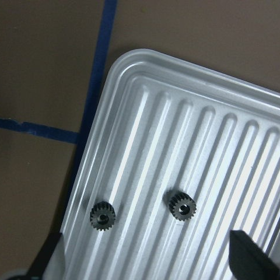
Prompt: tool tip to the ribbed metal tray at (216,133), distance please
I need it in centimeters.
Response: 11.5 centimeters.

